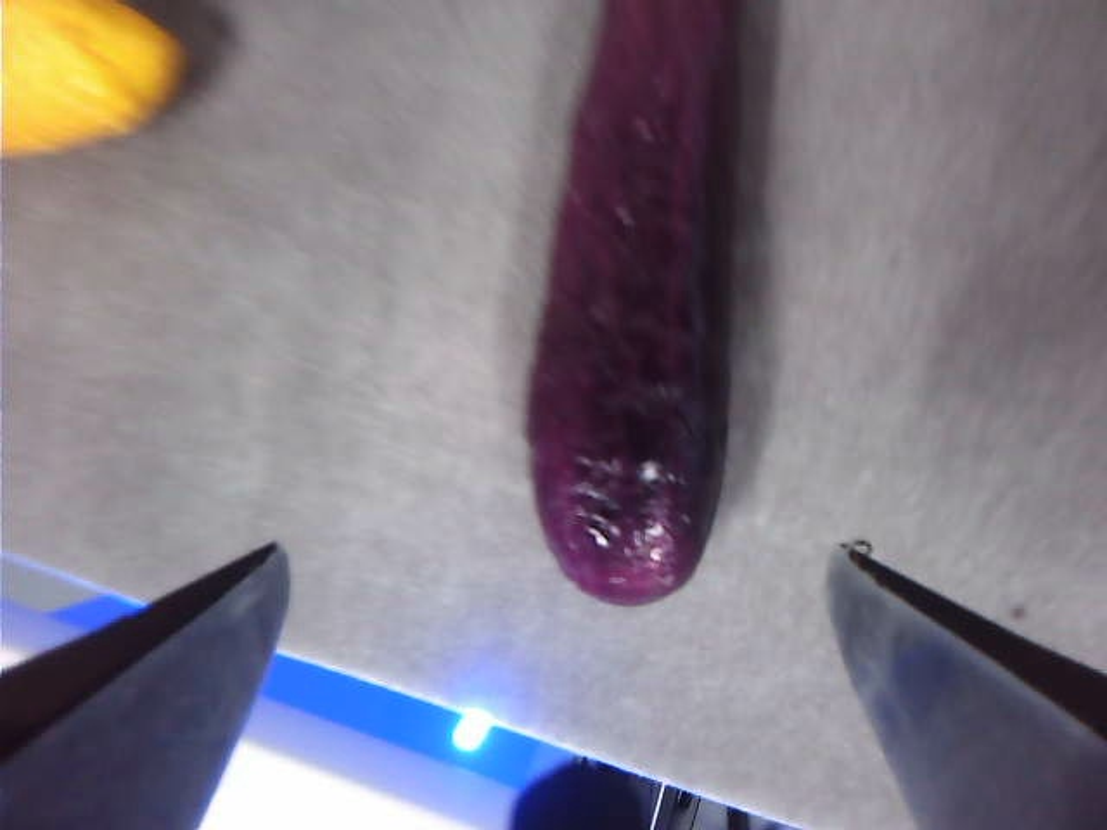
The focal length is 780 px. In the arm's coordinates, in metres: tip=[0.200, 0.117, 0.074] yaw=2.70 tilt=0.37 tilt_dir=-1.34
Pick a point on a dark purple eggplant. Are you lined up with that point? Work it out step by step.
Dark purple eggplant: at (628, 402)
Spot straight below the gripper: (601, 523)
Error right in the picture ≈ 0.005 m
Error up in the picture ≈ 0.027 m
Picture right, in the arm's axes = (cos(yaw), sin(yaw)) = (cos(2.70), sin(2.70)) = (-0.904, 0.427)
Picture up, in the arm's axes = (-sin(yaw), cos(yaw)) = (-0.427, -0.904)
Move = error right · picture right + error up · picture up = 0.005 · (-0.904, 0.427) + 0.027 · (-0.427, -0.904) = (-0.016, -0.022) m
Goal = tip + move = (0.200, 0.117) + (-0.016, -0.022) = (0.184, 0.095) m
Length of the move = √((-0.016)² + (-0.022)²) = 0.027 m
Lined up (within 0.02 m)? 0.027 ≥ 0.02, so no
